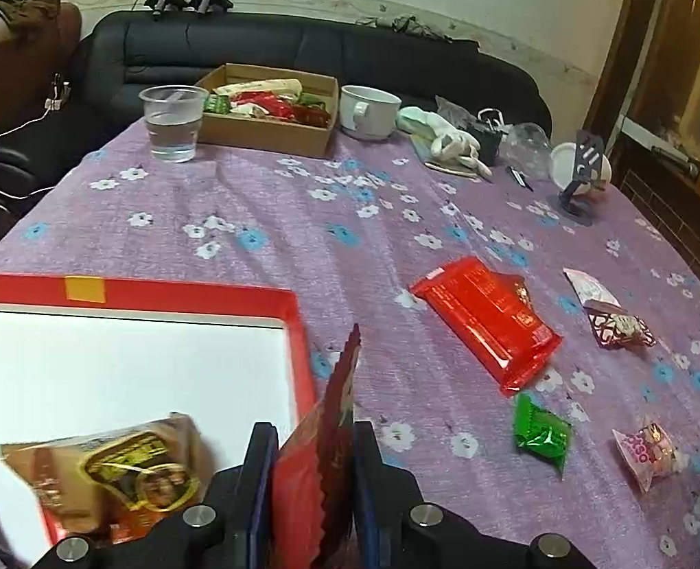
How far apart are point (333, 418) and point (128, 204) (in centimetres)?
31.6

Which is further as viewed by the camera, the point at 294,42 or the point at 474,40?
the point at 474,40

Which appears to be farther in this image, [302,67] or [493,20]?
[493,20]

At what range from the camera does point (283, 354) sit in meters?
0.23

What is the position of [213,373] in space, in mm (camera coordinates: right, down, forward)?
(-71, 46, 211)

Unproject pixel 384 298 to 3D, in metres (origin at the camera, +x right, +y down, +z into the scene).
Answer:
(0.025, 0.010, 0.305)

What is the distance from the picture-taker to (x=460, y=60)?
1443 mm

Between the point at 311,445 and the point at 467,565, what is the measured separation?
0.04 meters

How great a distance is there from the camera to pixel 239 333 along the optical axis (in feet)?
0.78

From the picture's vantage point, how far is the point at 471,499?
19.3 cm

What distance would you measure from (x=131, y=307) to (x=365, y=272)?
174 mm

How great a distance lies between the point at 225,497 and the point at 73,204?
33.5 centimetres

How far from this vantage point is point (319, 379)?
0.717ft

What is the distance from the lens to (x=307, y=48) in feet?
4.36

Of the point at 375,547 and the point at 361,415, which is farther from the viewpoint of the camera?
the point at 361,415

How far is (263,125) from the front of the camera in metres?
0.46

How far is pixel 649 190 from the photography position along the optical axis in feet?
3.74

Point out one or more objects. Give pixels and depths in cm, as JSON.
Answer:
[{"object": "brown-gold packet", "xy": [112, 471], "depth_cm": 10.3}, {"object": "large red packet", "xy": [489, 313], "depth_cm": 29.0}, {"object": "white mug", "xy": [365, 111], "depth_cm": 52.6}, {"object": "plastic cup", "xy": [171, 121], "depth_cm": 38.8}, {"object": "green packet", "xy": [540, 433], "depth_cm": 22.0}, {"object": "thin red snack packet", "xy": [320, 465], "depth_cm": 8.2}]
